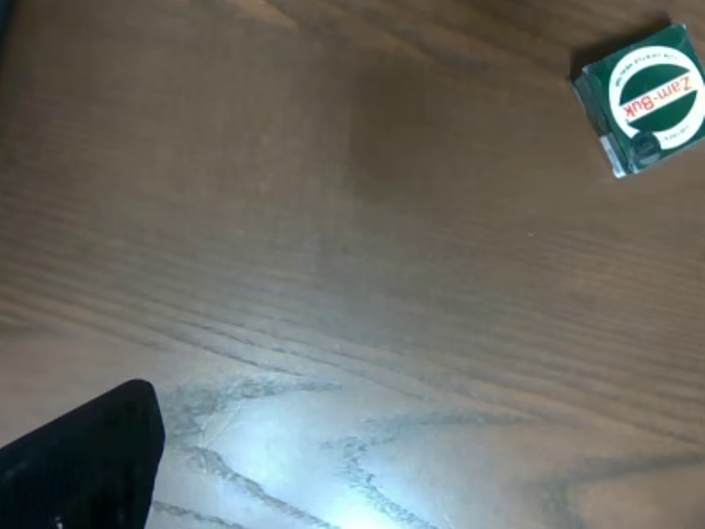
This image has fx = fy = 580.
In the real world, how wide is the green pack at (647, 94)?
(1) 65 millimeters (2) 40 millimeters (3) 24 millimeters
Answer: (1) 65 millimeters
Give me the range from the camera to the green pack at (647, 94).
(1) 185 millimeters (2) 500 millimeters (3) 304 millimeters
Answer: (3) 304 millimeters
